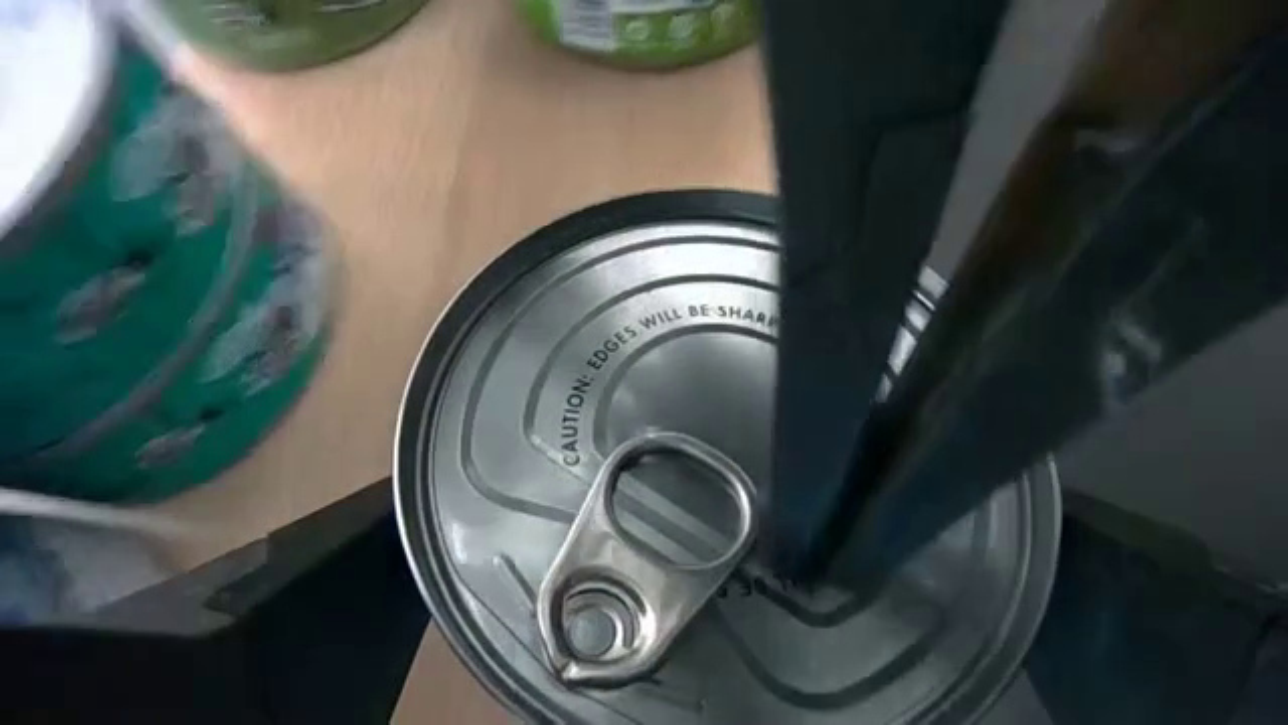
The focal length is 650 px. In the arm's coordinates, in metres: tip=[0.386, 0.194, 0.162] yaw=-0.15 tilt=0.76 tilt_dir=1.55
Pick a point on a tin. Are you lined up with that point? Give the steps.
Tin: at (729, 448)
Going straight down, the gripper lands at: (710, 482)
Offset right in the picture ≈ 0.004 m
Offset up in the picture ≈ -0.002 m
Picture right, in the arm's axes = (cos(yaw), sin(yaw)) = (cos(-0.15), sin(-0.15)) = (0.989, -0.149)
Picture up, in the arm's axes = (-sin(yaw), cos(yaw)) = (0.149, 0.989)
Move = offset right × picture right + offset up × picture up = 0.004 × (0.989, -0.149) + (-0.002) × (0.149, 0.989) = (0.004, -0.003) m
Goal = tip + move = (0.386, 0.194) + (0.004, -0.003) = (0.390, 0.191) m
Length of the move = √(0.004² + (-0.003)²) = 0.005 m
Lined up (within 0.02 m)? 0.005 < 0.02, so yes
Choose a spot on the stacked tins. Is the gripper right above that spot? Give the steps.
Stacked tins: at (151, 333)
Going straight down, the gripper lands at: (710, 482)
Offset right in the picture ≈ -0.095 m
Offset up in the picture ≈ 0.024 m
Picture right, in the arm's axes = (cos(yaw), sin(yaw)) = (cos(-0.15), sin(-0.15)) = (0.989, -0.149)
Picture up, in the arm's axes = (-sin(yaw), cos(yaw)) = (0.149, 0.989)
Move = offset right × picture right + offset up × picture up = -0.095 × (0.989, -0.149) + 0.024 × (0.149, 0.989) = (-0.090, 0.038) m
Goal = tip + move = (0.386, 0.194) + (-0.090, 0.038) = (0.296, 0.232) m
Length of the move = √((-0.090)² + 0.038²) = 0.098 m
Lined up (within 0.02 m)? 0.098 ≥ 0.02, so no
